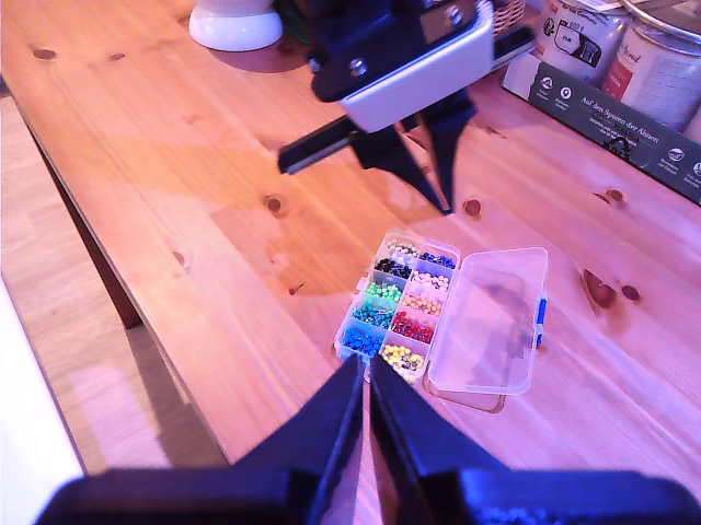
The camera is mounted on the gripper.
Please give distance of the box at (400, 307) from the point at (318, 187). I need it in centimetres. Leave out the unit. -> 16.1
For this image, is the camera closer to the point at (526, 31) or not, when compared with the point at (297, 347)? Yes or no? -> Yes
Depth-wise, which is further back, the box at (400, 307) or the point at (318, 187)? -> point at (318, 187)
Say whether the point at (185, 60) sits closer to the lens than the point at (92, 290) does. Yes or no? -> Yes
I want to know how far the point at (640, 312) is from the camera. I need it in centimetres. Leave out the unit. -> 39.5
